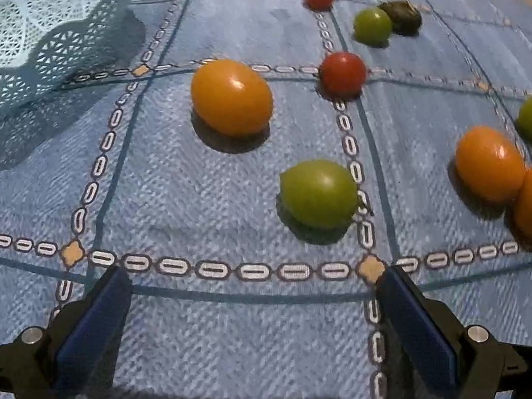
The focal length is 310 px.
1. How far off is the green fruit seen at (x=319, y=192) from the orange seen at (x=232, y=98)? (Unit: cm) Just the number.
5.7
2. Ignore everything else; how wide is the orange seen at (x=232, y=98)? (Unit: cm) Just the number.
3.7
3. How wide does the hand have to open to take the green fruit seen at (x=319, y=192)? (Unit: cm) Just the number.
3.0
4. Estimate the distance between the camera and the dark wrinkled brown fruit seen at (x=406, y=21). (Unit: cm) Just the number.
20.6
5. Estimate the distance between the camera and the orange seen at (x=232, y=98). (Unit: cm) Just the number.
13.4
